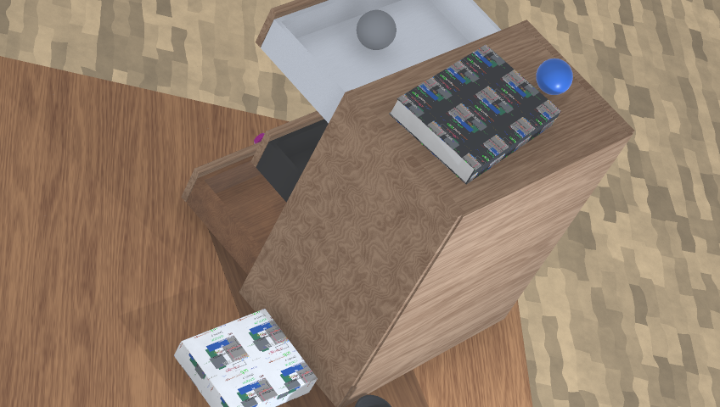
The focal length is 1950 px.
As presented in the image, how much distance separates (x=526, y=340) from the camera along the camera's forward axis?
15.131 ft

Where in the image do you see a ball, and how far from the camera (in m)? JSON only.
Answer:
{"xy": [376, 30], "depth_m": 3.025}

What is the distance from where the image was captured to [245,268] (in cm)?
318.3

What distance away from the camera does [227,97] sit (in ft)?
15.654

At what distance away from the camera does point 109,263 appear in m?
3.114

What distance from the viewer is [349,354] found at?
9.934 feet

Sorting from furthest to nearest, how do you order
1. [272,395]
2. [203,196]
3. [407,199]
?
1. [203,196]
2. [272,395]
3. [407,199]

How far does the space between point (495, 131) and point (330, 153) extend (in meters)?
0.250

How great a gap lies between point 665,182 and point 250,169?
214.0 centimetres

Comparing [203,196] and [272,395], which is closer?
[272,395]

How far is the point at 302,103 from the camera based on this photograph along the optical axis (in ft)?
15.947

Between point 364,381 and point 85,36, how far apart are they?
192.0cm

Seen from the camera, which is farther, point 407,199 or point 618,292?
point 618,292

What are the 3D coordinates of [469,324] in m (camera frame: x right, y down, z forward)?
(0.181, 0.201, 3.231)

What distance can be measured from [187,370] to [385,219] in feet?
1.368

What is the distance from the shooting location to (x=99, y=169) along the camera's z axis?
323.8cm

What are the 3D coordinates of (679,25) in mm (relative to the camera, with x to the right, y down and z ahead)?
(933, -522, 5679)

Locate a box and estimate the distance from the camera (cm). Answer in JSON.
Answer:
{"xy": [245, 364], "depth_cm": 302.8}

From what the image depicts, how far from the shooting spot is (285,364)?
3.058 m
